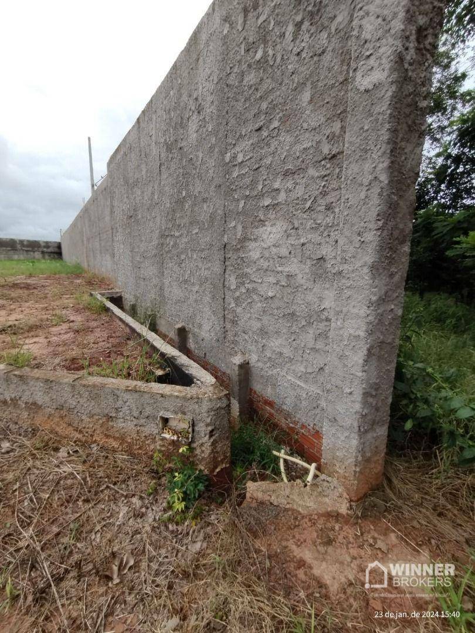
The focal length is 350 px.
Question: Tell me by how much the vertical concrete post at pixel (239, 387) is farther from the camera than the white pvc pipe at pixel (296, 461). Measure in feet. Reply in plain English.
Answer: How much farther the vertical concrete post at pixel (239, 387) is than the white pvc pipe at pixel (296, 461) from the camera: 1.6 ft.

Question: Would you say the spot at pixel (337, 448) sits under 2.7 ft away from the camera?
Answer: nope

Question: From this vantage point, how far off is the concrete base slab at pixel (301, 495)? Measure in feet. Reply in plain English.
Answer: The estimated depth of the concrete base slab at pixel (301, 495) from the camera is 5.0 ft.

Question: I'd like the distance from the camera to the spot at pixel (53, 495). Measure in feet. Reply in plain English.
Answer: The spot at pixel (53, 495) has a depth from the camera of 5.2 ft.

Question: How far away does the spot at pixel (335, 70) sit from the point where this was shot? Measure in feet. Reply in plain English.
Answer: The distance between the camera and the spot at pixel (335, 70) comes out to 4.8 ft.

